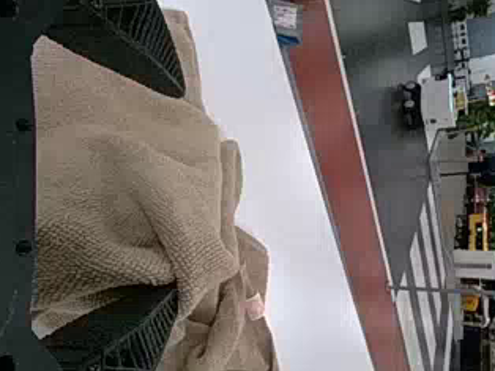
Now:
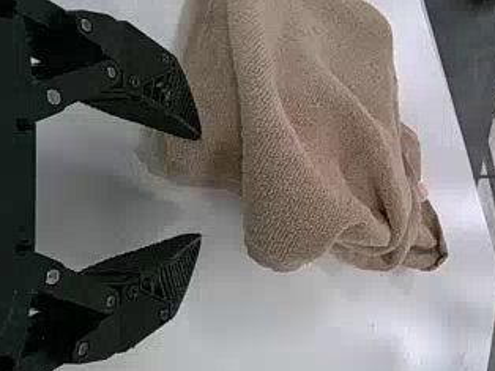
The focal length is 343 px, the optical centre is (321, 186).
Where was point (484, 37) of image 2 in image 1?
[409, 160]
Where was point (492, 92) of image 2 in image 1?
[415, 209]
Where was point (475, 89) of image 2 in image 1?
[399, 203]
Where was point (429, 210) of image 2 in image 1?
[264, 329]
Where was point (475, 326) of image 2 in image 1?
out of view
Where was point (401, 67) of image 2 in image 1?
[265, 179]
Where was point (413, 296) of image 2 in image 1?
out of view
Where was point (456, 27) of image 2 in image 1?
[384, 148]
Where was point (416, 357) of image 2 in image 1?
out of view
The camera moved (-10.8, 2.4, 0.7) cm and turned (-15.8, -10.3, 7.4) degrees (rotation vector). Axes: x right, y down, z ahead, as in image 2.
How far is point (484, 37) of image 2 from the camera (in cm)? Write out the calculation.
Same point in image 1: (409, 160)
Lens distortion: small
With the camera's turn undone = (409, 160) rotated by (15.8, 10.3, -7.4) degrees = (476, 37)
Disparity in x = 476 - 484 = -8 px, too small to triangulate
Depth ~ 438.6 cm
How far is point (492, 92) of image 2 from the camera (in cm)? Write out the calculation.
Same point in image 1: (415, 209)
Lens distortion: small
With the camera's turn undone = (415, 209) rotated by (15.8, 10.3, -7.4) degrees = (485, 94)
Disparity in x = 485 - 492 = -7 px, too small to triangulate
Depth ~ 461.6 cm
